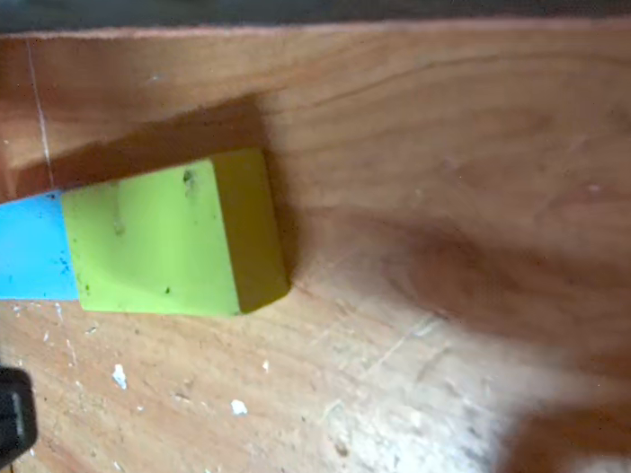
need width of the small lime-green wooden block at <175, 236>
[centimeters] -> 2.9 centimeters
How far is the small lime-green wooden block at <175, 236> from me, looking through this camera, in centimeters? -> 12.7 centimeters
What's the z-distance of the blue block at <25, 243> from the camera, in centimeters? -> 17.7 centimeters
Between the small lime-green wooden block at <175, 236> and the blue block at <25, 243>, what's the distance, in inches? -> 2.8 inches
